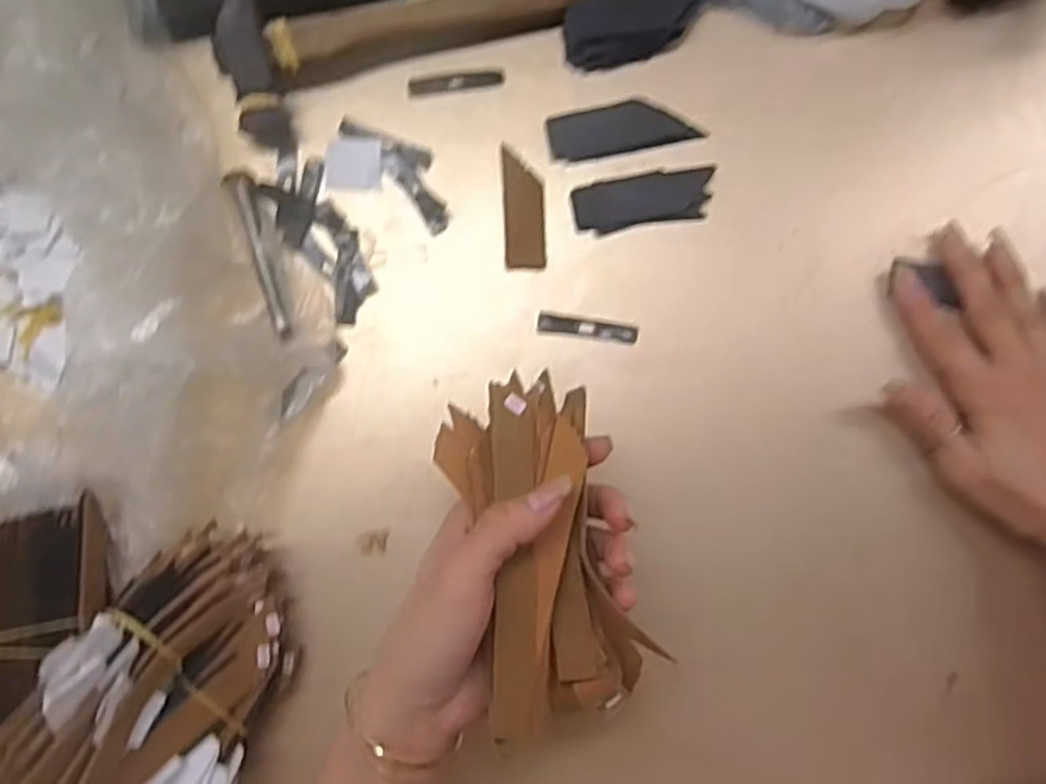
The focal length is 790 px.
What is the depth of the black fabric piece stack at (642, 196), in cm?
43.0
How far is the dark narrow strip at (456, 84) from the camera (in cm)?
43.9
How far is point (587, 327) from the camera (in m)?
0.422
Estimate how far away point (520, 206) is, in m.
0.427
